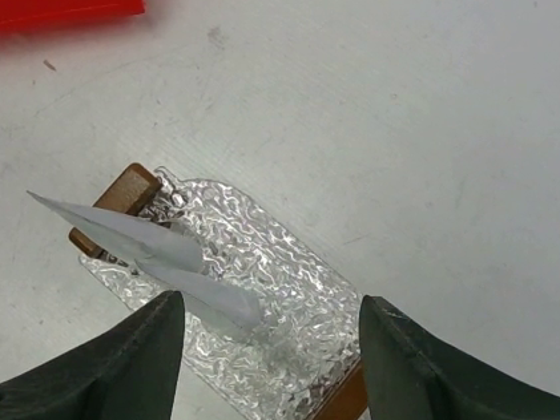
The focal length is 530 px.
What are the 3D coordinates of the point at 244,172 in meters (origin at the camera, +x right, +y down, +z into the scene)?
(-0.026, -0.027, 0.384)

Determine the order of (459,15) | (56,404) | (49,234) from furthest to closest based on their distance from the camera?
(459,15), (49,234), (56,404)

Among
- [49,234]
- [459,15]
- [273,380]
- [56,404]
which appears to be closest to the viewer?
[56,404]

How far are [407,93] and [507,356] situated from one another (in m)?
0.201

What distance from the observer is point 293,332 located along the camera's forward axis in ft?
1.167

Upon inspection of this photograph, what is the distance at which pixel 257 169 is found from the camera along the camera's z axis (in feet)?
1.262

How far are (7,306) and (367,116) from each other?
0.295 meters

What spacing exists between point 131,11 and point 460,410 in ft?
1.223

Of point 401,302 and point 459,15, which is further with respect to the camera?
point 459,15

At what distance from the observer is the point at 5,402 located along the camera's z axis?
72 millimetres

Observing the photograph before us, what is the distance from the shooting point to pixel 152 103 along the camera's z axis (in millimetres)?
396

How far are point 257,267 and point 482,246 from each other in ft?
0.525

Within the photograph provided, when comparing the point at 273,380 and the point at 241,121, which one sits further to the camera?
the point at 241,121

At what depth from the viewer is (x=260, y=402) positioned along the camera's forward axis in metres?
0.349

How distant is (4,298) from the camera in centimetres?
37.1

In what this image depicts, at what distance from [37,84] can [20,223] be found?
0.353 feet

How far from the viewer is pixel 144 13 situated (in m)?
0.410

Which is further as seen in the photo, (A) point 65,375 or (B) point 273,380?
(B) point 273,380

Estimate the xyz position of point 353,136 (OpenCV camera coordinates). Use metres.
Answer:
(0.054, -0.054, 0.388)

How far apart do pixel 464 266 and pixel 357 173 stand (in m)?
0.101

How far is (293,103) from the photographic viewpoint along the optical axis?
394mm

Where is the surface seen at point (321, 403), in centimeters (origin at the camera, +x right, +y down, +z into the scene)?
(2.2, 10.5, 27.9)

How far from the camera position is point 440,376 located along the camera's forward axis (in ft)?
0.280
